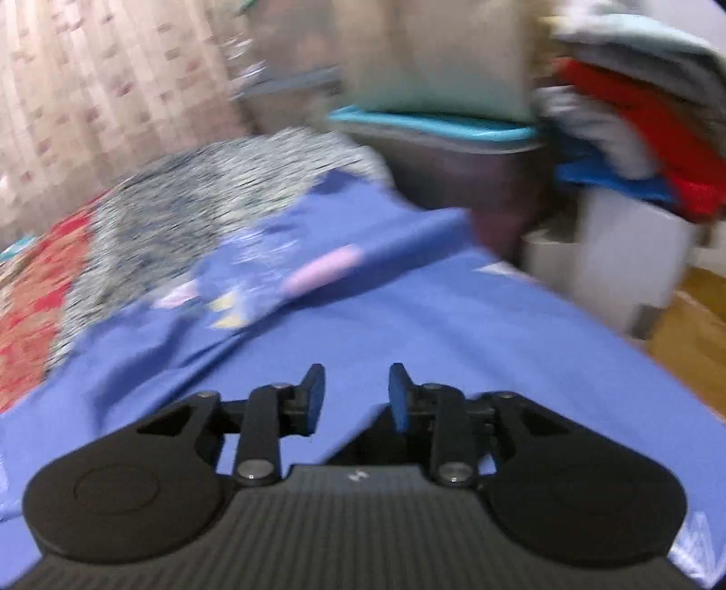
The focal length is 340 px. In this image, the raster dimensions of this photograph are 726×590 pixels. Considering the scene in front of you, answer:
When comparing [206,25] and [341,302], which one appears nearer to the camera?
[341,302]

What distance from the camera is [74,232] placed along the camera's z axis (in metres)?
0.525

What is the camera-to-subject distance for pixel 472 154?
12.34 inches

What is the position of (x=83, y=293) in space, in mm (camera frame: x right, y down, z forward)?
(-445, 4, 405)

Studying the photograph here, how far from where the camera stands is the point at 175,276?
1.325 ft

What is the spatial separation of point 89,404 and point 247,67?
100.8 cm

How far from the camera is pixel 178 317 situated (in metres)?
0.360

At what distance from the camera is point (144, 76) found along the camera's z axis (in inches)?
27.10

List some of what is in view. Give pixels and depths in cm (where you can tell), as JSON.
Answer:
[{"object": "teal lid", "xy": [431, 127], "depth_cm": 33.6}, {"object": "white bin", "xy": [626, 254]}, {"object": "bare blue sheet", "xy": [409, 318], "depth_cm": 35.1}]

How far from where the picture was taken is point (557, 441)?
0.189 ft

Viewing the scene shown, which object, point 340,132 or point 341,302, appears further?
point 340,132

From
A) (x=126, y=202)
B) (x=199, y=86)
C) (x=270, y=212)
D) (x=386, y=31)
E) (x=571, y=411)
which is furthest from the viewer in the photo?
(x=199, y=86)

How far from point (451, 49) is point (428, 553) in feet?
1.160

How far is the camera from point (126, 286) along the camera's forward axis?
40.4 cm

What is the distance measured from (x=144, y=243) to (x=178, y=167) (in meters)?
0.285

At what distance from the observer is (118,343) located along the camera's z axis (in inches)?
12.61

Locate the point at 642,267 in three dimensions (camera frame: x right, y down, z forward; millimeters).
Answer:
(272, -22, 229)

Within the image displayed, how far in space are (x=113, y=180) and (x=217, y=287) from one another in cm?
82.0
